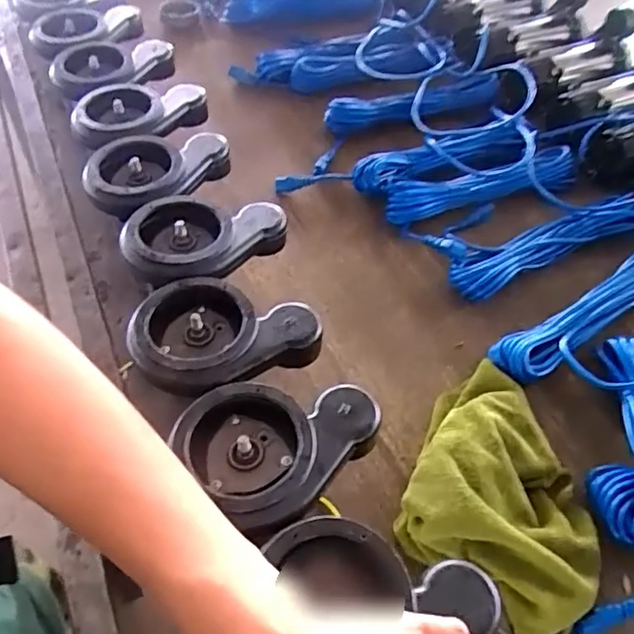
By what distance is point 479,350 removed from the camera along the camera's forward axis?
74.7 cm

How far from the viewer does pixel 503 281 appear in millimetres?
801

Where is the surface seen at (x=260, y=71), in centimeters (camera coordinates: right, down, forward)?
(-11.1, -48.4, 113.7)

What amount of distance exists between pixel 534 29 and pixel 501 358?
35.97 inches

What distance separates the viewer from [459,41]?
125.3cm

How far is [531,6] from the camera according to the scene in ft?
4.276

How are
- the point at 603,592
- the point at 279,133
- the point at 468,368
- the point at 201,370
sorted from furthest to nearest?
the point at 279,133, the point at 468,368, the point at 603,592, the point at 201,370

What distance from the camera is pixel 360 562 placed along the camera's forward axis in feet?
1.313

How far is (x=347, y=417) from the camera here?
0.470m

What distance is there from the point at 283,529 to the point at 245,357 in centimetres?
15.6

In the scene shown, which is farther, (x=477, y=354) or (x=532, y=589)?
(x=477, y=354)

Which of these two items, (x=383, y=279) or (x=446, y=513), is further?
(x=383, y=279)

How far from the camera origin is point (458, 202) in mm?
922

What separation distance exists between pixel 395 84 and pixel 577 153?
15.03 inches

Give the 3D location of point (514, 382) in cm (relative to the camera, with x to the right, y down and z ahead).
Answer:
(23.5, 7.8, 68.5)

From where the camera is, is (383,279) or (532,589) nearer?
(532,589)

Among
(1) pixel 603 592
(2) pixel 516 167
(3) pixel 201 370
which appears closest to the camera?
(3) pixel 201 370

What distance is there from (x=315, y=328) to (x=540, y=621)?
0.328 meters

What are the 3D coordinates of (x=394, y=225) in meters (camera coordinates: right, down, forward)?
(0.122, -0.143, 0.899)

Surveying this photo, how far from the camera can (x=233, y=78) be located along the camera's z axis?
1.158 m

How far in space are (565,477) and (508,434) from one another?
78 mm

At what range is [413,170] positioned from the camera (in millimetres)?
952

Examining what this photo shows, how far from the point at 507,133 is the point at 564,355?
0.464m
